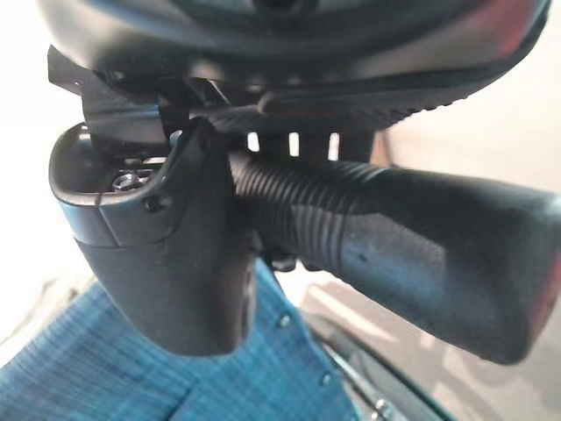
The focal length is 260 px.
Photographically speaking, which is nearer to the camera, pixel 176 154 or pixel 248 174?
pixel 176 154

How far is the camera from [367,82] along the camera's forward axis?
0.059 m

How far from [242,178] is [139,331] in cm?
6.1

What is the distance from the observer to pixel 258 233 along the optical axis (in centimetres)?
9.6

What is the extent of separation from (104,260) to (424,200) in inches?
3.27

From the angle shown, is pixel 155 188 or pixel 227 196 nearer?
pixel 155 188

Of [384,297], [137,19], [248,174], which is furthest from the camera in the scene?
[248,174]

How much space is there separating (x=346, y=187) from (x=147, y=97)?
0.183ft

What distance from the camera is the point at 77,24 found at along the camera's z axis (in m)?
0.048

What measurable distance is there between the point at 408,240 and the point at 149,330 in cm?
8.1

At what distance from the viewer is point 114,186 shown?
63 mm

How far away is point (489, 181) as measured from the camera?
0.222ft

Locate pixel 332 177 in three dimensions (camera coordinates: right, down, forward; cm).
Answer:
(1.7, -1.3, 8.3)

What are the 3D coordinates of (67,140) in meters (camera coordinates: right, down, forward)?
(-0.050, -0.019, 0.063)

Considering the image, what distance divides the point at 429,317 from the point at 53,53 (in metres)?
0.102

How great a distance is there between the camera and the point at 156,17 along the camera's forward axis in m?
0.048

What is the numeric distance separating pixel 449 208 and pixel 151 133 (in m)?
0.073

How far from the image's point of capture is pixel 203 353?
9.4 centimetres

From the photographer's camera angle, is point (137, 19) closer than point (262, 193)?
Yes

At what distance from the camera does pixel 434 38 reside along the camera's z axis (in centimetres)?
4.9

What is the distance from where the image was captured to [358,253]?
0.232ft

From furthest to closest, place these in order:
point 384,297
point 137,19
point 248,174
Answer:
1. point 248,174
2. point 384,297
3. point 137,19

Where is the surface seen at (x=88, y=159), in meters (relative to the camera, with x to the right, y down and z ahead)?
(-0.046, -0.015, 0.064)
